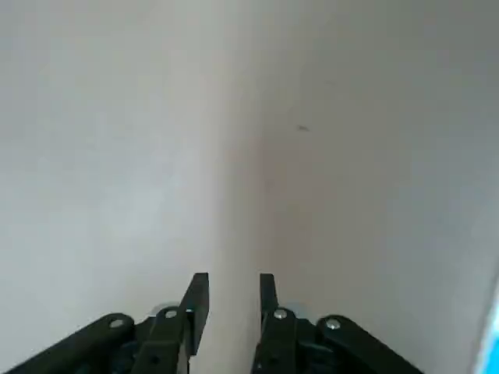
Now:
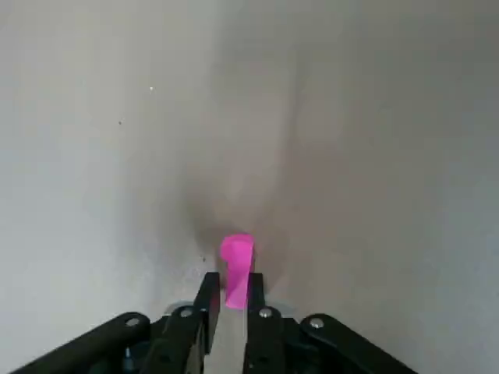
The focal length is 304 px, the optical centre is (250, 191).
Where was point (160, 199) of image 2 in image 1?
out of view
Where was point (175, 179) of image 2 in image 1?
out of view
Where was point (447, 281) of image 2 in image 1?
[77, 166]
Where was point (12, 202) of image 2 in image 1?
out of view
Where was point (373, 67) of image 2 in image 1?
out of view
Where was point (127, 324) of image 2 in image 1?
on the gripper
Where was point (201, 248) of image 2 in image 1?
out of view
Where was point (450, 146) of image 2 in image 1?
[55, 71]
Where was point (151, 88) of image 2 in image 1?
out of view
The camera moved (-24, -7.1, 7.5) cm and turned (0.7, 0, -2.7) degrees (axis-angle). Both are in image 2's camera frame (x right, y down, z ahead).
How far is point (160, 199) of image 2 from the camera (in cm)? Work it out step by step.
Same point in image 1: out of view, so can't triangulate
Depth by eye ≈ 16.4 cm
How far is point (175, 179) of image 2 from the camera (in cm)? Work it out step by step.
Same point in image 1: out of view, so can't triangulate
Depth by eye ≈ 16.1 cm
